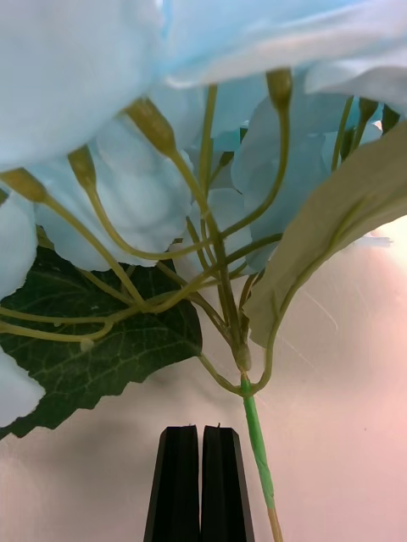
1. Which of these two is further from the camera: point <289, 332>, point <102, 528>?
point <289, 332>
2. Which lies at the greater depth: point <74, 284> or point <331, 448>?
point <331, 448>
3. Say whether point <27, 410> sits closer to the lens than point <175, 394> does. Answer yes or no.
yes
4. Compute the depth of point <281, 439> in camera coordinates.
13.2 cm
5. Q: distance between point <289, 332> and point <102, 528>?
9.6 cm
